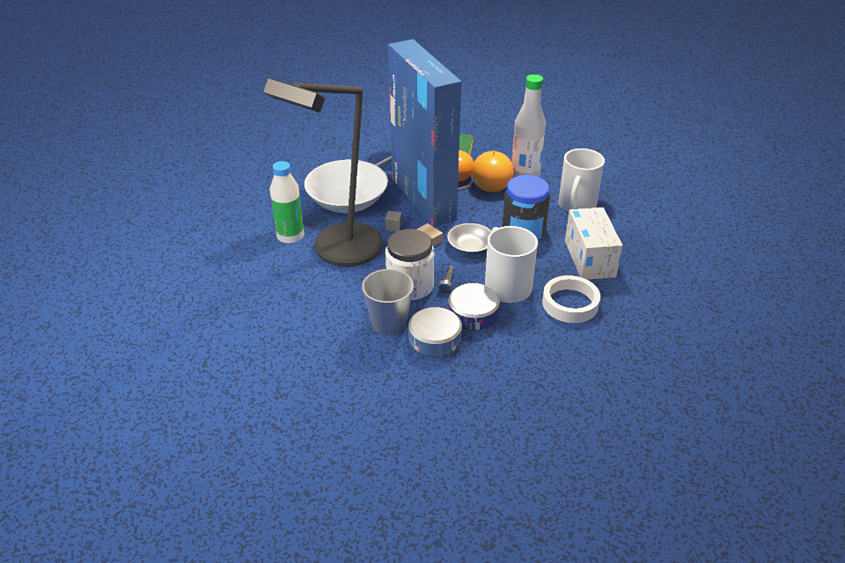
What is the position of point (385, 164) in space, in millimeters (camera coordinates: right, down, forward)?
(-78, -250, 1703)

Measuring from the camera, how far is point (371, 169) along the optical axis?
161.4cm

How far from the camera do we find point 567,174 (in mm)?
1525

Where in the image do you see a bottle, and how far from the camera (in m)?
[529,131], 1.541 m

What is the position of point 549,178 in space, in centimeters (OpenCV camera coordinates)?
(26.4, -21.5, 166.1)

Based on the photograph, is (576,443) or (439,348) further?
(439,348)

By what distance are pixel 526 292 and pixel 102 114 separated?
1129mm

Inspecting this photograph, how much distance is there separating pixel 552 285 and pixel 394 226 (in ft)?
1.083

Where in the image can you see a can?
(435,332)

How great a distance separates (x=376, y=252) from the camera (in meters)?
1.449

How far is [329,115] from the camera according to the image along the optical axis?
1863 millimetres

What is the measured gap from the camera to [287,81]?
1.997 meters

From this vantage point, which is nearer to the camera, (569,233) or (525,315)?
(525,315)

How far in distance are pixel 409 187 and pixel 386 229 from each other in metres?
0.115

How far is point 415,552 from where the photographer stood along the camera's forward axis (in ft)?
3.302

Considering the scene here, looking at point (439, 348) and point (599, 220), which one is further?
point (599, 220)

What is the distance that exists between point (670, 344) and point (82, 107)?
4.732 feet

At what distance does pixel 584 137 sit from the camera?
70.36 inches

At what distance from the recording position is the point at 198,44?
2164 mm
